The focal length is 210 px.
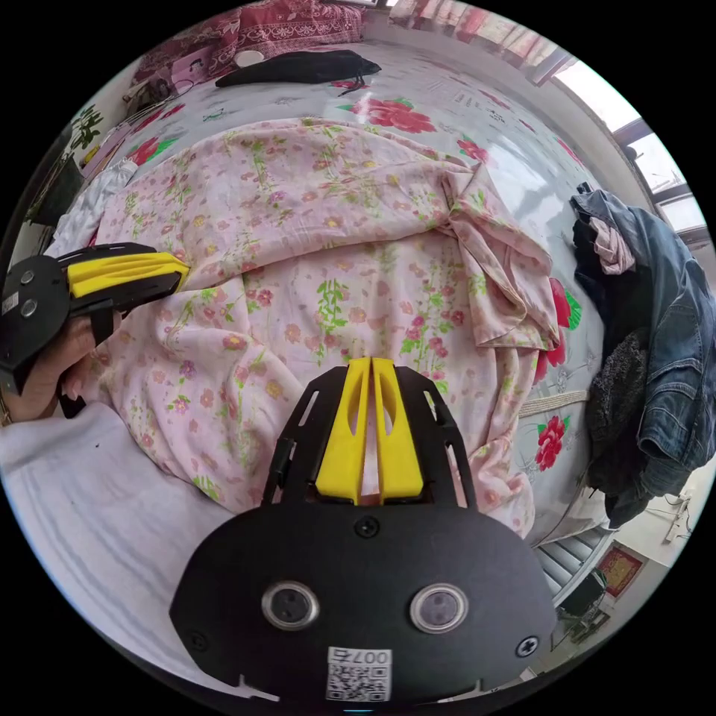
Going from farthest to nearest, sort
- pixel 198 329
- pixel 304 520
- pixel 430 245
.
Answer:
pixel 430 245 > pixel 198 329 > pixel 304 520

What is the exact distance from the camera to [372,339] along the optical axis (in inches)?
6.88

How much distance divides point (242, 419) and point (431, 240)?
0.225 meters

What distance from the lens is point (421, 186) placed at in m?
0.162

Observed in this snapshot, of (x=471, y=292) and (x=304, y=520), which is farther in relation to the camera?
(x=471, y=292)

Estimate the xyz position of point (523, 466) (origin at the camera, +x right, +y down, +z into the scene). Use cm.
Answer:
(20.4, 12.5, 19.7)

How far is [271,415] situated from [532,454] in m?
0.300

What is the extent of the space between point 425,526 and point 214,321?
0.188 meters

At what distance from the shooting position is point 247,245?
15.0 centimetres

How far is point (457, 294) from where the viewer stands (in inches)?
7.16

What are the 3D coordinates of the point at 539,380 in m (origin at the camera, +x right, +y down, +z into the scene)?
(0.217, 0.016, 0.198)

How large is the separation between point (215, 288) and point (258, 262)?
0.042 m

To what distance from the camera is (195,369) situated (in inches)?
5.54

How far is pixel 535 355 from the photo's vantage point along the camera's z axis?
0.604 feet

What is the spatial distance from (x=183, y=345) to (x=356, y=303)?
14.9cm

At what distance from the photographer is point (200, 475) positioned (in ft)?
0.391

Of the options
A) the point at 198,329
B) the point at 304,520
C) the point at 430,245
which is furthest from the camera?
the point at 430,245

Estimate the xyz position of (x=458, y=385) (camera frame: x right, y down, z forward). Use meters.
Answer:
(0.092, 0.018, 0.183)

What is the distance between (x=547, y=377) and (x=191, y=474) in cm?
38.2

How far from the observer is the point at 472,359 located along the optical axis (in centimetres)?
18.4

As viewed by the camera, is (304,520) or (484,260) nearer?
(304,520)

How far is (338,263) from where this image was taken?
17.0 cm
